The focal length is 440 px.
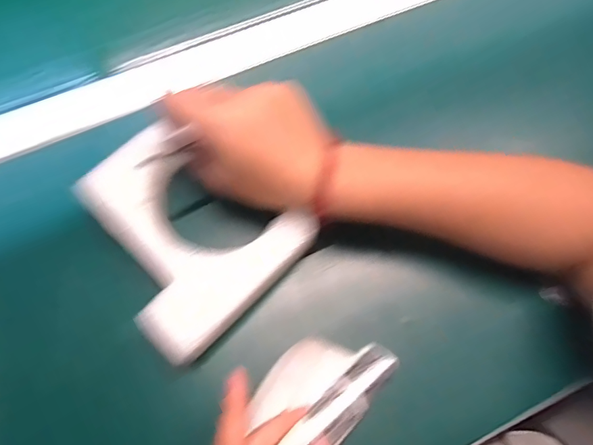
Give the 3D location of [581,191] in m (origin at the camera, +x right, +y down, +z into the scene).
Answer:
(0.188, -0.021, 0.291)

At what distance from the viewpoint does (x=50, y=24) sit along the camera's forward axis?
3.668ft

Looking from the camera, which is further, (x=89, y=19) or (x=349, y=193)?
(x=89, y=19)

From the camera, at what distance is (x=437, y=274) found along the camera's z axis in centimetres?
37.3

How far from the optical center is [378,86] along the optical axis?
2.448ft

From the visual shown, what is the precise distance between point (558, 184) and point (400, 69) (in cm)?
47.7

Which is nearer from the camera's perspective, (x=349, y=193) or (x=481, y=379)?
(x=349, y=193)

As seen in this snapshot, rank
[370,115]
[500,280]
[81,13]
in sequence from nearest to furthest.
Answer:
1. [500,280]
2. [370,115]
3. [81,13]

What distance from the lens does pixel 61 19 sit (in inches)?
44.65

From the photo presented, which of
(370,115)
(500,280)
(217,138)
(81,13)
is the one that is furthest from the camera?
(81,13)

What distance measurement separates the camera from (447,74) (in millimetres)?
673

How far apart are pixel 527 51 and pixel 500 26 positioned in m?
0.049

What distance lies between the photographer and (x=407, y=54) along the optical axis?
0.693 metres

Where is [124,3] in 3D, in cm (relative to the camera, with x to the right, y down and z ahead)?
(-46.5, -59.4, 119.4)

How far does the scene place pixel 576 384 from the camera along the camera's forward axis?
1.051ft

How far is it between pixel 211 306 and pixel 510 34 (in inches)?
21.55

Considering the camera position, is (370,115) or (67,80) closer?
(370,115)

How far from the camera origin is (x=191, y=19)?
50.22 inches

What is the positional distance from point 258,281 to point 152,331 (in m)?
0.077

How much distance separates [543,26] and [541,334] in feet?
1.383

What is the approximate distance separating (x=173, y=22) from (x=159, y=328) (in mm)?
1193

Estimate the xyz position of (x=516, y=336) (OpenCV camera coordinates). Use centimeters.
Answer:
(17.1, 8.8, 34.2)

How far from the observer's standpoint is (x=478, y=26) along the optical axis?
2.008ft
